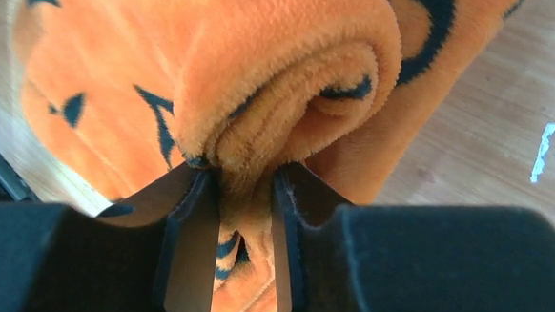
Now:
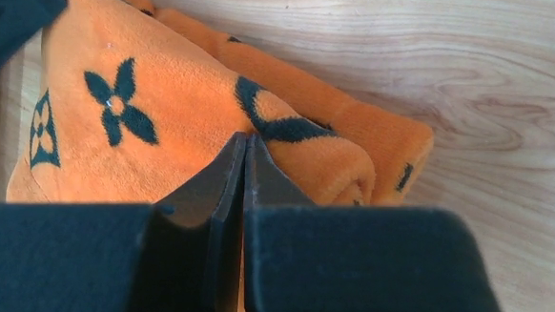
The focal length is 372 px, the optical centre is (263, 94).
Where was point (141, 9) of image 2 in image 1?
out of view
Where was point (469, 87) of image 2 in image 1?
out of view
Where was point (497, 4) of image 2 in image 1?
out of view
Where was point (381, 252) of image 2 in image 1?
on the gripper
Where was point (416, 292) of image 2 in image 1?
on the gripper
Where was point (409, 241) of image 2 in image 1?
on the gripper
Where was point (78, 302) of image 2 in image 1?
on the gripper
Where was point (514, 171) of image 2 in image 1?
out of view
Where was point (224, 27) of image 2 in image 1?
out of view
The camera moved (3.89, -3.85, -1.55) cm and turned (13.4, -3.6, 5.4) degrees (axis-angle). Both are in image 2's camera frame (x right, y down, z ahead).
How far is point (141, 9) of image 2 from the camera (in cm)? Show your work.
In image 1: out of view, so can't triangulate
Depth by eye ≈ 25.5 cm
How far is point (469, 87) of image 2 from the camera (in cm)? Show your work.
In image 1: out of view, so can't triangulate
Depth by eye ≈ 14.8 cm
